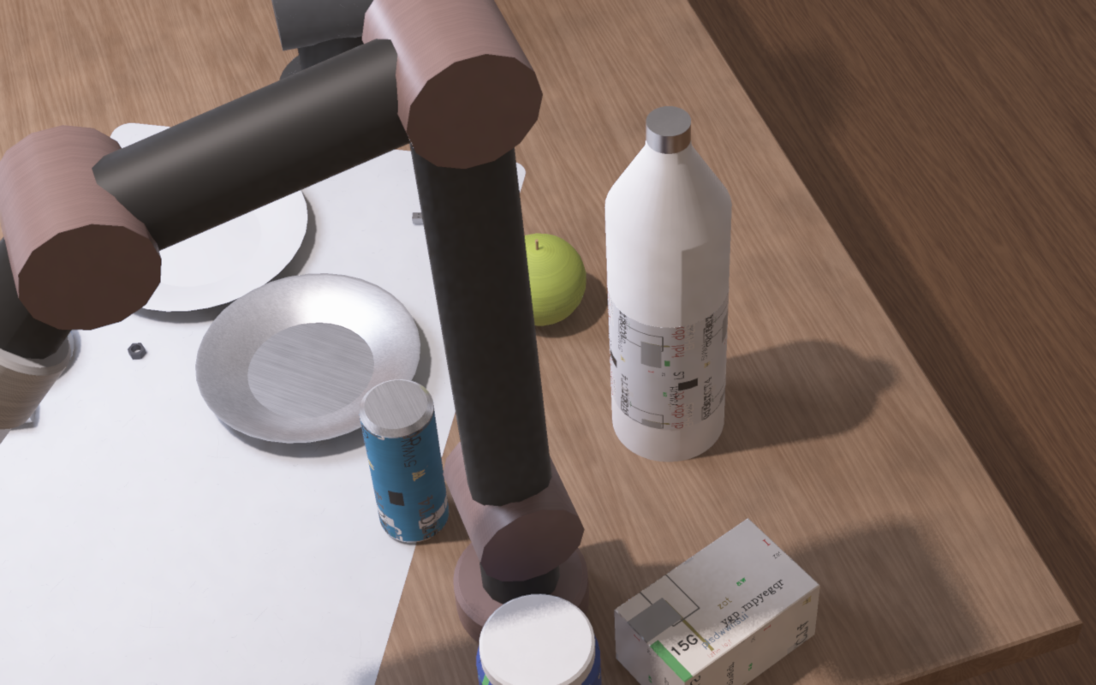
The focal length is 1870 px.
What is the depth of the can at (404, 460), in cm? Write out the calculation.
True size ~ 5.1 cm
Opposite edges: (369, 466), (440, 455)
Apparent size = sqrt((440 - 369)**2 + (466 - 455)**2) = 72 px
Depth = focal length * true size / apparent size = 1870 * 5.1 / 72 = 132.5 cm
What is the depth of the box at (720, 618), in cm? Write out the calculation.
True size ~ 13.8 cm
Opposite edges: (635, 677), (798, 566)
Apparent size = sqrt((798 - 635)**2 + (677 - 566)**2) = 197 px
Depth = focal length * true size / apparent size = 1870 * 13.8 / 197 = 131.0 cm
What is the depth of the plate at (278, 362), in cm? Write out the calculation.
True size ~ 18.1 cm
Opposite edges: (196, 376), (419, 339)
Apparent size = sqrt((419 - 196)**2 + (376 - 339)**2) = 226 px
Depth = focal length * true size / apparent size = 1870 * 18.1 / 226 = 149.8 cm
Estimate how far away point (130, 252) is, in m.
0.957
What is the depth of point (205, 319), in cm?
157.0
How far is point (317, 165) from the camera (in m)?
0.969
